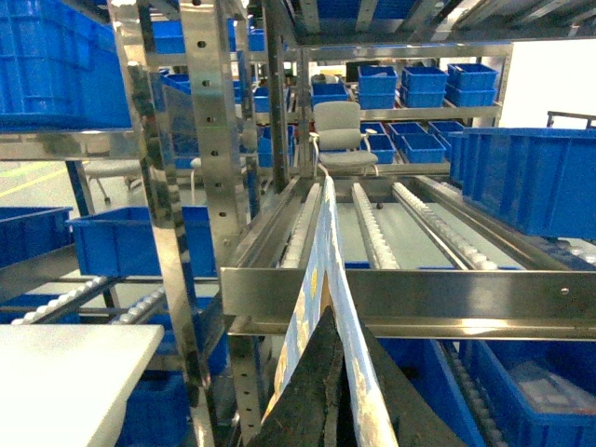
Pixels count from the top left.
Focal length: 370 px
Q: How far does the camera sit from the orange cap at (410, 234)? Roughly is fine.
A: Orange cap not found
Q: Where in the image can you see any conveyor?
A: (368, 219)
